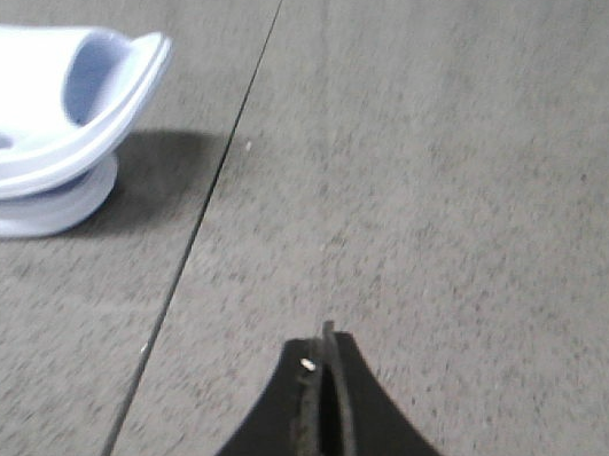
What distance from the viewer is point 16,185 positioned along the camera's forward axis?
0.296 metres

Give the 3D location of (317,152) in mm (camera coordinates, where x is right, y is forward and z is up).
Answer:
(9, 388, 52)

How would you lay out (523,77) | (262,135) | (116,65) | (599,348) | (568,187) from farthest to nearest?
(523,77)
(262,135)
(568,187)
(116,65)
(599,348)

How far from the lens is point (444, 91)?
441 millimetres

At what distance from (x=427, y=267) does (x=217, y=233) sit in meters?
0.123

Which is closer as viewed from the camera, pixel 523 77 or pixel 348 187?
pixel 348 187

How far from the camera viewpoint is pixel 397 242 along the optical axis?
0.327 metres

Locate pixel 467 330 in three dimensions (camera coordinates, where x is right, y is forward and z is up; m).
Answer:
(0.082, 0.283, -0.051)

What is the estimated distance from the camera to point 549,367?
268 millimetres

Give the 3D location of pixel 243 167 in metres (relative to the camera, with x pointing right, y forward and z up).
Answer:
(-0.041, 0.378, 0.040)

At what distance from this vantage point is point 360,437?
0.077 meters

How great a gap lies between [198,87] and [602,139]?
30.1cm

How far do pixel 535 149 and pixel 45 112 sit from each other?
11.98 inches

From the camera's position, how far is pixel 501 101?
1.407 ft

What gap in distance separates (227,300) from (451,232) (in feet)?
0.447

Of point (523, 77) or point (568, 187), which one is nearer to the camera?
point (568, 187)

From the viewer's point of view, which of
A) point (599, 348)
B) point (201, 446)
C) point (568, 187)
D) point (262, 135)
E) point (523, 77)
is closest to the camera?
point (201, 446)

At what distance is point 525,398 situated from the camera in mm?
257

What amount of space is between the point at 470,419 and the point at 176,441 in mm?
129

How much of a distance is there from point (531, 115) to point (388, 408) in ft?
1.252

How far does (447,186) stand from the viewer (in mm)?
361

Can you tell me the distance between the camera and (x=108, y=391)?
265 mm

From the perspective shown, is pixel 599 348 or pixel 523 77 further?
pixel 523 77
